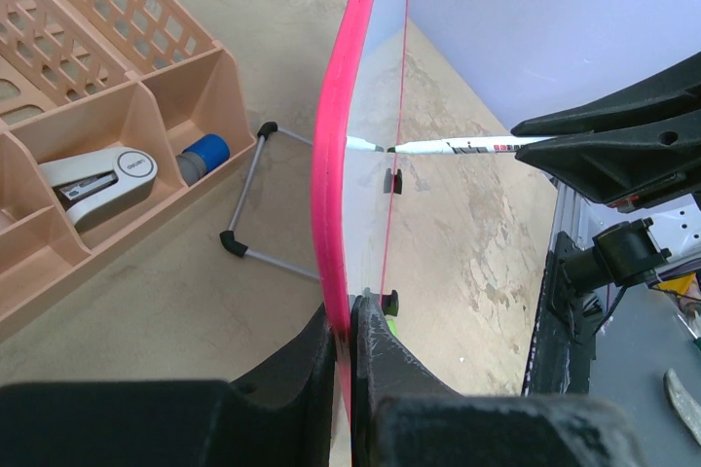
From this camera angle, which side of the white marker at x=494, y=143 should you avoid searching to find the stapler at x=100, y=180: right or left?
Right
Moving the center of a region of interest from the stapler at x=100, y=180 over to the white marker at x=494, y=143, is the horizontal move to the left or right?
Right
